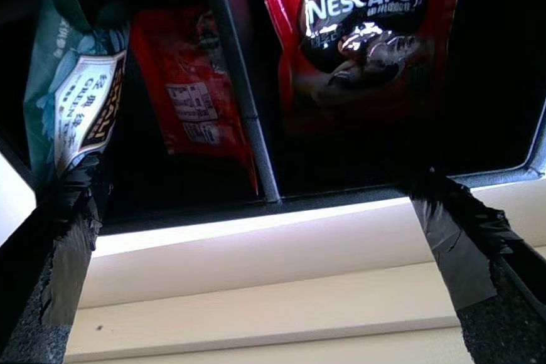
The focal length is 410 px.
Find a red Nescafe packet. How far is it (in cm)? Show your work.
Location: (362, 21)
Edges: (283, 52), (446, 52)
Span in pixels = 446 − 283 = 163 px
Actual span ≈ 5.7 cm
Depth = focal length × actual span ÷ span in pixels = 410 × 5.7 ÷ 163 = 14.3 cm
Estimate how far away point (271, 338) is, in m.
0.37
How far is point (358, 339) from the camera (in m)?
0.35
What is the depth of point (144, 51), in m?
0.15
